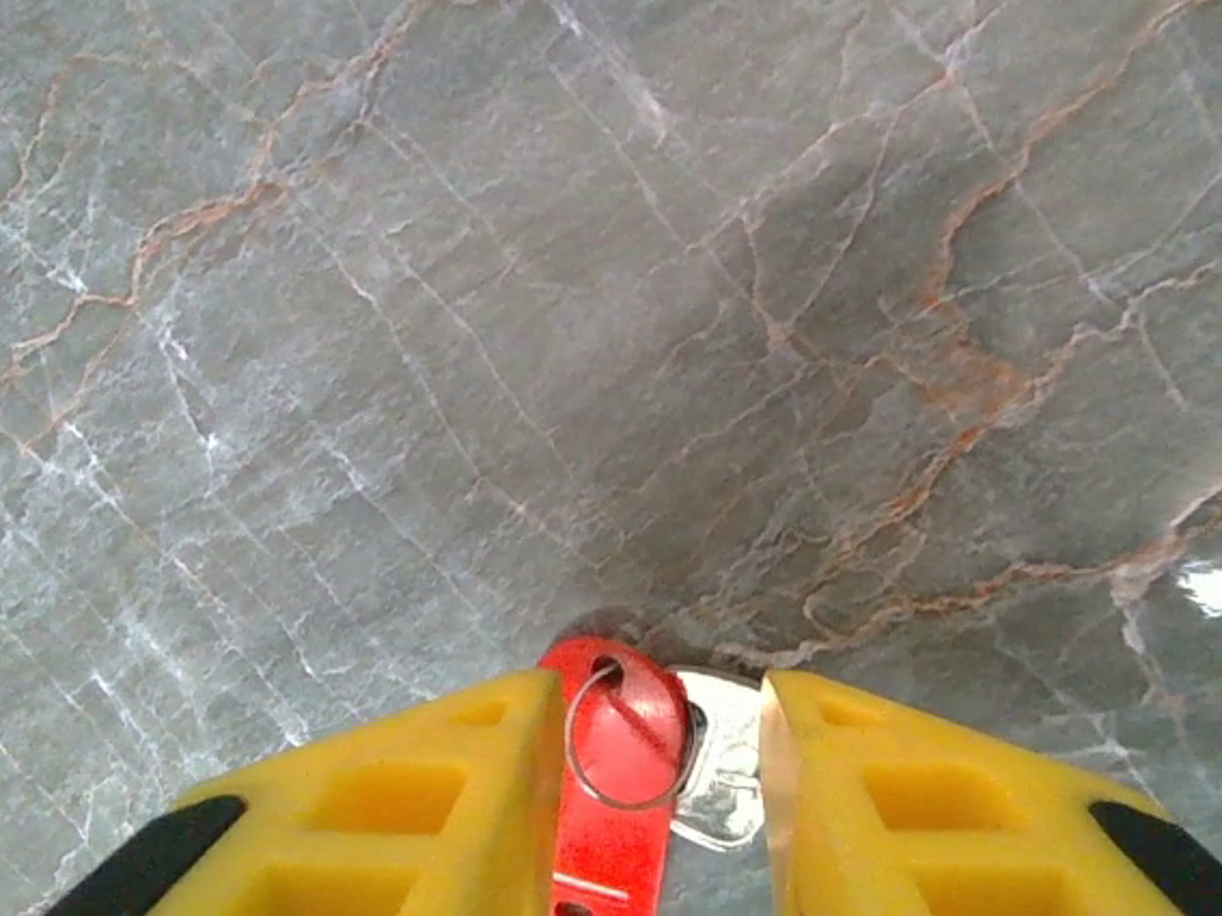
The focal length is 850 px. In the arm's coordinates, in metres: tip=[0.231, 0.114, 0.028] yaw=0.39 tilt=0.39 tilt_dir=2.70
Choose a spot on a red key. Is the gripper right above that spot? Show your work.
Red key: pixel (626, 705)
Spot straight below the gripper: (697, 646)
Gap right in the picture ≈ -0.008 m
Gap up in the picture ≈ -0.007 m
Picture right, in the arm's axes = (cos(yaw), sin(yaw)) = (cos(0.39), sin(0.39)) = (0.925, 0.380)
Picture up, in the arm's axes = (-sin(yaw), cos(yaw)) = (-0.380, 0.925)
Move = gap right · picture right + gap up · picture up = -0.008 · (0.925, 0.380) + (-0.007) · (-0.380, 0.925) = (-0.005, -0.010) m
Target = tip + move = (0.231, 0.114) + (-0.005, -0.010) = (0.226, 0.104) m
Distance to move = √((-0.005)² + (-0.010)²) = 0.011 m
Lined up (within 0.02 m)? 0.011 < 0.02, so yes
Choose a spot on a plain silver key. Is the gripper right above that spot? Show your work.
Plain silver key: pixel (718, 817)
Spot straight below the gripper: (697, 646)
Gap right in the picture ≈ 0.003 m
Gap up in the picture ≈ -0.024 m
Picture right, in the arm's axes = (cos(yaw), sin(yaw)) = (cos(0.39), sin(0.39)) = (0.925, 0.380)
Picture up, in the arm's axes = (-sin(yaw), cos(yaw)) = (-0.380, 0.925)
Move = gap right · picture right + gap up · picture up = 0.003 · (0.925, 0.380) + (-0.024) · (-0.380, 0.925) = (0.012, -0.021) m
Target = tip + move = (0.231, 0.114) + (0.012, -0.021) = (0.243, 0.093) m
Distance to move = √(0.012² + (-0.021)²) = 0.024 m
Lined up (within 0.02 m)? 0.024 ≥ 0.02, so no
